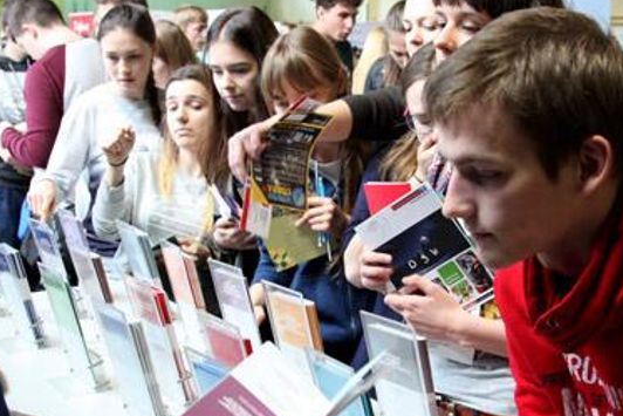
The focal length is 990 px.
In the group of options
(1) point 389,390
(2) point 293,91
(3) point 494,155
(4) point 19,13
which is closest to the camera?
(3) point 494,155

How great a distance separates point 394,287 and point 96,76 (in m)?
2.15

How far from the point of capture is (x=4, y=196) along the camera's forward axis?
391cm

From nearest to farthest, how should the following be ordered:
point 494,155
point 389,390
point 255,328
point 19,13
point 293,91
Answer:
point 494,155
point 389,390
point 255,328
point 293,91
point 19,13

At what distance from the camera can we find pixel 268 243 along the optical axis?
87.4 inches

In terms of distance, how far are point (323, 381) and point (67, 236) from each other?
1.14 meters

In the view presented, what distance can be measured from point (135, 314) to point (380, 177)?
0.61 m

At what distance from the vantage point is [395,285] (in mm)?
1832

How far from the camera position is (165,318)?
180cm

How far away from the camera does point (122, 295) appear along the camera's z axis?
2205mm

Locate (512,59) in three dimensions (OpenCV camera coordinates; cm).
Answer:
(21, -16, 107)

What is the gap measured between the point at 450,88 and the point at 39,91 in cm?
279

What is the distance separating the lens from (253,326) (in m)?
2.00

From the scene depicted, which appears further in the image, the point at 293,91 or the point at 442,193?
the point at 293,91

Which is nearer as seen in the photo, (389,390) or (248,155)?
(389,390)

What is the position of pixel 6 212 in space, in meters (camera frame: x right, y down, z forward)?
(-1.21, 0.02, 3.91)

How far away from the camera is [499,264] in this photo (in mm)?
1134

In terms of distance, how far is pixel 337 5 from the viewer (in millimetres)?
5526

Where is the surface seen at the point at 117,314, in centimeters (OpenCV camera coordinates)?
(-35, 19, 177)

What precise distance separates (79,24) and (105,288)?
5.76 meters

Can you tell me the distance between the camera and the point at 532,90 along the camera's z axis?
3.44ft

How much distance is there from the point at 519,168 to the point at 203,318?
0.93 m

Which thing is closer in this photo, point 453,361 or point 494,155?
point 494,155
